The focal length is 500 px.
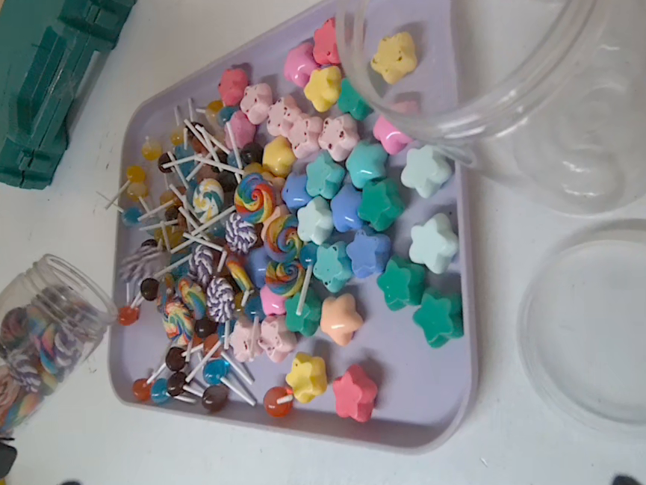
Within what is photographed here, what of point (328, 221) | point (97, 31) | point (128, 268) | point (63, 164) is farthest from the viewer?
point (63, 164)

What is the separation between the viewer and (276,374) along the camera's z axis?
288mm

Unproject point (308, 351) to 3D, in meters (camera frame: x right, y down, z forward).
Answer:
(-0.007, 0.055, 0.274)

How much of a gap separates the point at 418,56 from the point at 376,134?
0.04 metres

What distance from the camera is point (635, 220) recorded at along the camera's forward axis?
0.597ft

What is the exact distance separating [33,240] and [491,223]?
0.52m

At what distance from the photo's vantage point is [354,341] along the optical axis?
25.5 cm

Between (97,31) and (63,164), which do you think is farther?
(63,164)

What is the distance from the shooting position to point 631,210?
0.18 metres

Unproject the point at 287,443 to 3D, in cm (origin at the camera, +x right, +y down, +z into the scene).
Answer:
(-1.9, 10.4, 28.2)

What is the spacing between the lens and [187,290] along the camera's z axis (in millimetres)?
341

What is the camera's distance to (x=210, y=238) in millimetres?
335

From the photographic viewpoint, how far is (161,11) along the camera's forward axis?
17.01 inches

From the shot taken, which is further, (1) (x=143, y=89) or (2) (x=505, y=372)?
(1) (x=143, y=89)

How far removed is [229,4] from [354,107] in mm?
168

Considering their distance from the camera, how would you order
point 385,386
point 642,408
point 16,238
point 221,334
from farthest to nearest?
point 16,238, point 221,334, point 385,386, point 642,408

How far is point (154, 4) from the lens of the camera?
0.44 m

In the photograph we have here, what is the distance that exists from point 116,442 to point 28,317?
155mm

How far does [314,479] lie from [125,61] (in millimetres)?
382

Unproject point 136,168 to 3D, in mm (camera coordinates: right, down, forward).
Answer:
(-152, -57, 414)

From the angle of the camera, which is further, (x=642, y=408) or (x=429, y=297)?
(x=429, y=297)

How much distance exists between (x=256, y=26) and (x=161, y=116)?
0.11 metres

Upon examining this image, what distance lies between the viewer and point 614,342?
180mm
